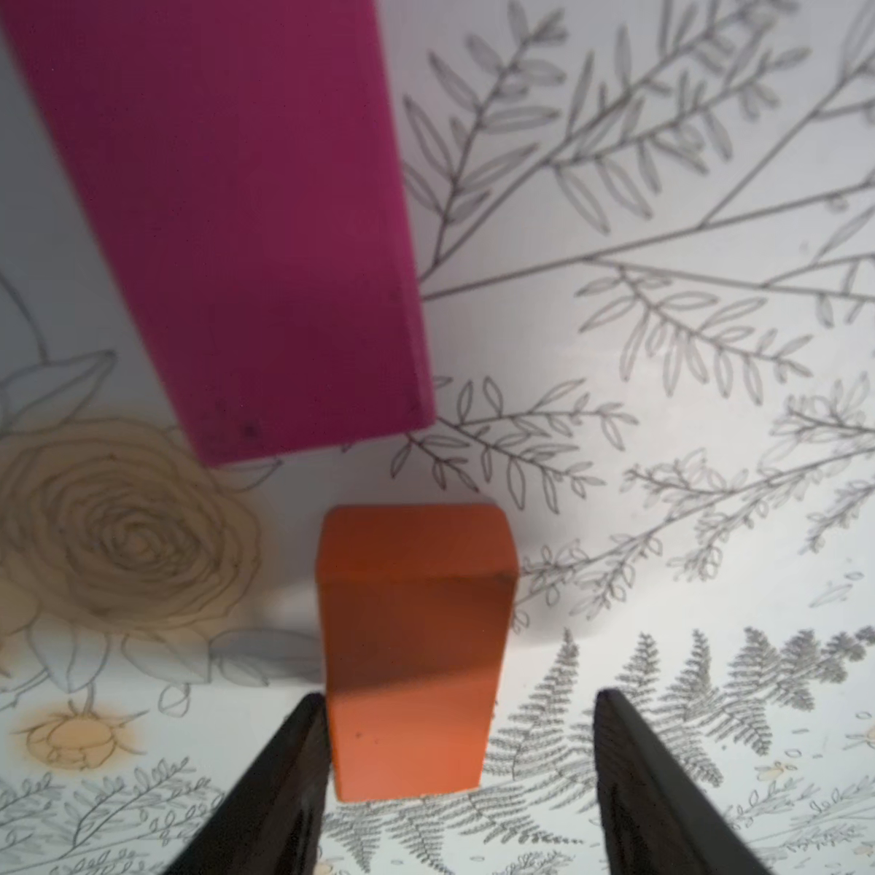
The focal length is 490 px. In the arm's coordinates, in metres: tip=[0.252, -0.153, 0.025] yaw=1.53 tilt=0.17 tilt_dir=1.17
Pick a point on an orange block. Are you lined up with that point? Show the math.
Orange block: pixel (416, 651)
Where the gripper would land: (456, 712)
Offset right in the image ≈ -0.007 m
Offset up in the image ≈ 0.022 m
Image right, in the arm's axes = (cos(yaw), sin(yaw)) = (cos(1.53), sin(1.53)) = (0.041, 0.999)
Image up, in the arm's axes = (-sin(yaw), cos(yaw)) = (-0.999, 0.041)
Move = offset right · image right + offset up · image up = -0.007 · (0.041, 0.999) + 0.022 · (-0.999, 0.041) = (-0.022, -0.006) m
New position = tip + move = (0.252, -0.153) + (-0.022, -0.006) = (0.230, -0.159) m
Length of the move = √((-0.022)² + (-0.006)²) = 0.023 m
Lined up (within 0.02 m)? 0.023 ≥ 0.02, so no
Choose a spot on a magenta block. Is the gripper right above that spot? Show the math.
Magenta block: pixel (234, 227)
Where the gripper would land: (456, 712)
Offset right in the image ≈ -0.021 m
Offset up in the image ≈ 0.083 m
Image right, in the arm's axes = (cos(yaw), sin(yaw)) = (cos(1.53), sin(1.53)) = (0.041, 0.999)
Image up, in the arm's axes = (-sin(yaw), cos(yaw)) = (-0.999, 0.041)
Move = offset right · image right + offset up · image up = -0.021 · (0.041, 0.999) + 0.083 · (-0.999, 0.041) = (-0.084, -0.018) m
New position = tip + move = (0.252, -0.153) + (-0.084, -0.018) = (0.168, -0.171) m
Length of the move = √((-0.084)² + (-0.018)²) = 0.086 m
Lined up (within 0.02 m)? 0.086 ≥ 0.02, so no
